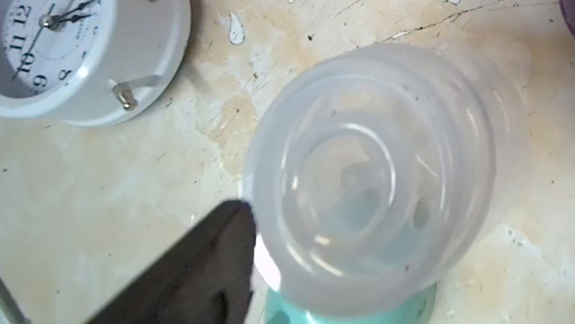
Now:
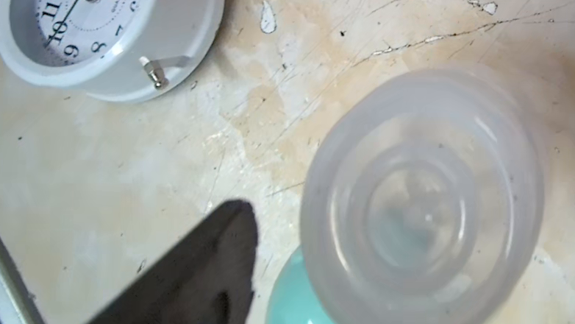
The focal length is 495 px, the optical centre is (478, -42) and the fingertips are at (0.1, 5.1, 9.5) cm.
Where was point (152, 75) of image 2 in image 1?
[120, 97]
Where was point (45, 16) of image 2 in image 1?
[13, 49]
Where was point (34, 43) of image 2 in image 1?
[3, 76]
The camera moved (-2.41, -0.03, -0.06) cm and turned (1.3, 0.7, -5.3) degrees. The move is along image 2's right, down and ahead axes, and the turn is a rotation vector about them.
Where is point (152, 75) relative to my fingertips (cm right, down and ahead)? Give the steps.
Same point in image 1: (120, 97)
Lens distortion: small
Without the rotation = (120, 97) rotated by (-1.3, -0.7, 5.3) degrees = (96, 76)
Parallax in x = 96 − 152 = -56 px
Pixels from centre = 96 − 478 = -382 px
Depth = (focal length × move right − pixels from centre × move ahead) / parallax = (495 × (-2.41) − (-382) × (-0.06)) / (-56) = (-1192.95 − 22.92) / (-56) = -1215.87 / (-56) = 21.7 cm
Right of the camera ≈ -14.4 cm
Down from the camera ≈ 4.8 cm
Offset = (right, down, depth) − fingertips = (-14.4, 4.8, 21.7) − (0.1, 5.1, 9.5) = (-14.5, -0.3, 12.2) cm
Is that point where the fingertips would close? no
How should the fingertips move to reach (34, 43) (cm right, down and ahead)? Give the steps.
Same point in image 1: (3, 76)
Lens distortion: small
Without the rotation = (3, 76) rotated by (-1.3, -0.7, 5.3) degrees = (-21, 44)
Parallax in x = -21 − 34 = -55 px
Pixels from centre = -21 − 478 = -499 px
Depth = (focal length × move right − pixels from centre × move ahead) / parallax = (495 × (-2.41) − (-499) × (-0.06)) / (-55) = (-1192.95 − 29.94) / (-55) = -1222.89 / (-55) = 22.2 cm
Right of the camera ≈ -20.0 cm
Down from the camera ≈ 3.6 cm
Offset = (right, down, depth) − fingertips = (-20.0, 3.6, 22.2) − (0.1, 5.1, 9.5) = (-20.1, -1.5, 12.7) cm
Is that point where the fingertips would close? no
